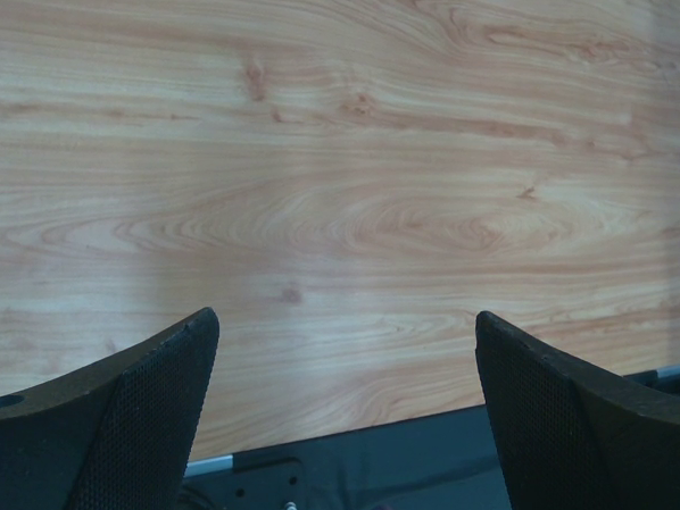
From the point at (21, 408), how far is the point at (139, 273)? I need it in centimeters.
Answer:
about 26.2 centimeters
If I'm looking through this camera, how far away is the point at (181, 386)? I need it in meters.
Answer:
about 0.115 meters
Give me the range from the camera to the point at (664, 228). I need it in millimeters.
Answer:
about 520 millimeters
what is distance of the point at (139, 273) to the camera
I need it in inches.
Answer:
about 12.3 inches
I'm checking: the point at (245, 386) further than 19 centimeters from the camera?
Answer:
yep
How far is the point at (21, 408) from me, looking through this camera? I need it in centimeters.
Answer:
about 6.6 centimeters
